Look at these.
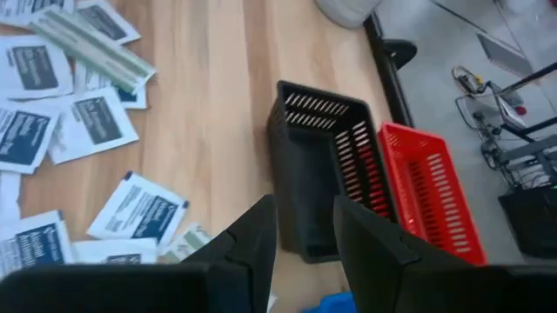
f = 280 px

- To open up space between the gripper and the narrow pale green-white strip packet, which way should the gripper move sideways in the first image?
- right
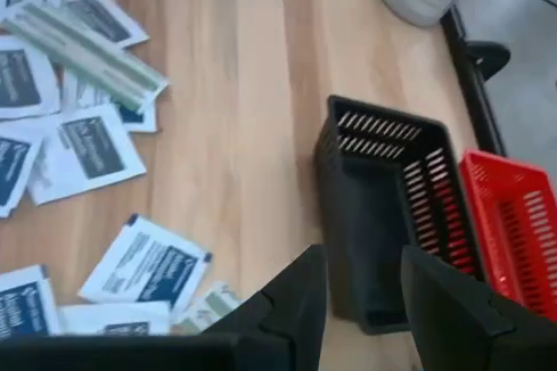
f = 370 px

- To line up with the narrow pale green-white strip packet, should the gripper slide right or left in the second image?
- left
